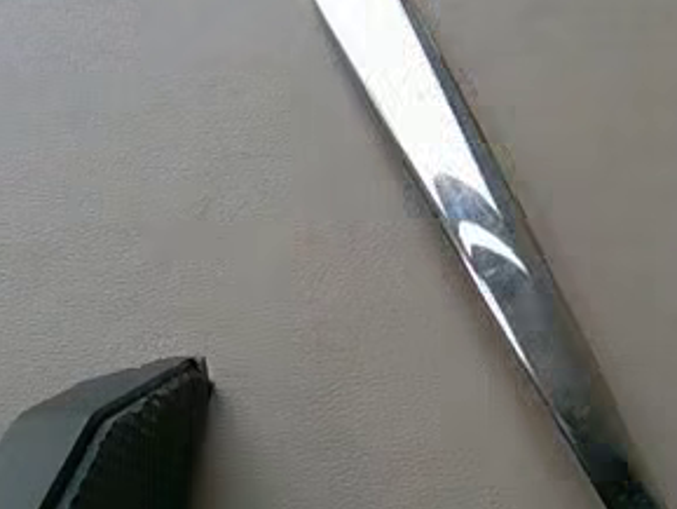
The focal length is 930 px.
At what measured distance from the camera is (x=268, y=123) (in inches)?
4.51

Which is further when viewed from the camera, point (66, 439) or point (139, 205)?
point (139, 205)

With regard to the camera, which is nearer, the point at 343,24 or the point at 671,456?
the point at 671,456

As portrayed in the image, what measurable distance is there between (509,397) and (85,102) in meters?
0.061

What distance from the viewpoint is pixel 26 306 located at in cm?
10.6

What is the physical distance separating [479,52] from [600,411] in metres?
0.049

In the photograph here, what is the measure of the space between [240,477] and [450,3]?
65mm

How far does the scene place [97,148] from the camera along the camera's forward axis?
114 mm

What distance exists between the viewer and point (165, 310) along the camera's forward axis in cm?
10.6

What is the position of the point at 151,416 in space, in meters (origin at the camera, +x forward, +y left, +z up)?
(0.082, 0.016, -0.014)

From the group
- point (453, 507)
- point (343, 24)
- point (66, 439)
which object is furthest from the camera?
point (343, 24)

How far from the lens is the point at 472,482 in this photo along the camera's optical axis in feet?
0.315

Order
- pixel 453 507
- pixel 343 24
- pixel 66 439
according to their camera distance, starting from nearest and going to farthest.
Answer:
pixel 66 439 → pixel 453 507 → pixel 343 24

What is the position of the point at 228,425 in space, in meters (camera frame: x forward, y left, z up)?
(0.101, 0.012, -0.019)

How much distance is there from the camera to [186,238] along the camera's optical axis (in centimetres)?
10.9

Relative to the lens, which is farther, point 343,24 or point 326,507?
point 343,24

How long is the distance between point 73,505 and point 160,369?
0.075 ft

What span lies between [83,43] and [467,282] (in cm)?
5.6

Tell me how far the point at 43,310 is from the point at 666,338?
7.0 cm

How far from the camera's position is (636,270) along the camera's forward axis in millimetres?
106

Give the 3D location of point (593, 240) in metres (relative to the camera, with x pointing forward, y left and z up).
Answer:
(0.107, -0.030, 0.002)

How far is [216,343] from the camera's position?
104mm

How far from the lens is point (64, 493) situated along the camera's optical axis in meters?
0.070
